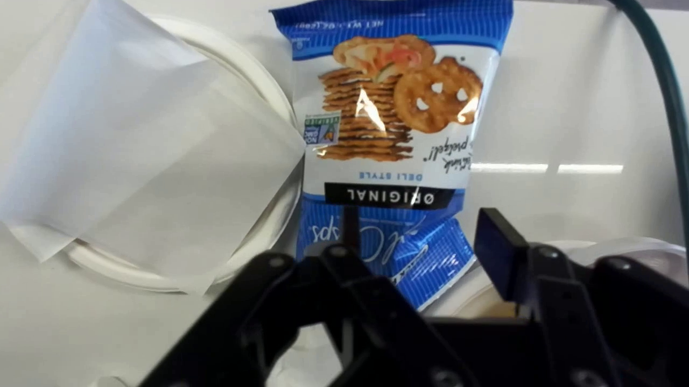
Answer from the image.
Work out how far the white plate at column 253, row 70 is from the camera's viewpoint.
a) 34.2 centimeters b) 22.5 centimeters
b) 22.5 centimeters
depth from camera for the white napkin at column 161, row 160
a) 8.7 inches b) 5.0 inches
a) 8.7 inches
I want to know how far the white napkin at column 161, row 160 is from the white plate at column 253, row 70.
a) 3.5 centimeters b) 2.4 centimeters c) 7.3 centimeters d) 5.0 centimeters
c) 7.3 centimeters
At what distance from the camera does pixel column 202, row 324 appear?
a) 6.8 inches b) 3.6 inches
b) 3.6 inches
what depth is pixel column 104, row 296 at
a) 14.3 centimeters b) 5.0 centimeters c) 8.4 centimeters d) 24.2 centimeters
d) 24.2 centimeters
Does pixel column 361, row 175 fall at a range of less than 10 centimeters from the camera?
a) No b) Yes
a) No
